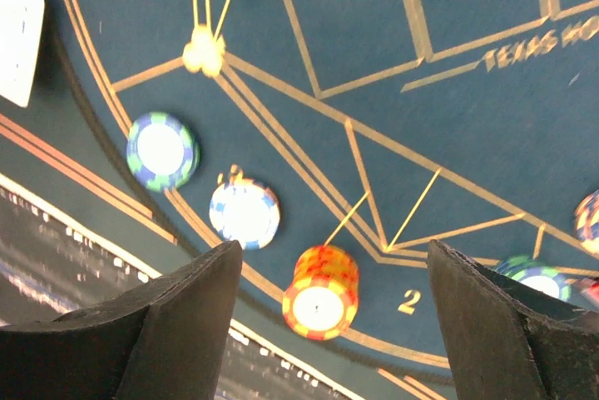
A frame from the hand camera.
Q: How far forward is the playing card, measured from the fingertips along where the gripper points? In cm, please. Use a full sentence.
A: In the pointing direction, the distance still to close between the jaws and the playing card is 12.0 cm.
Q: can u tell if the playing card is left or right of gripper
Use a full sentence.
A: To center on the playing card, the arm must translate left.
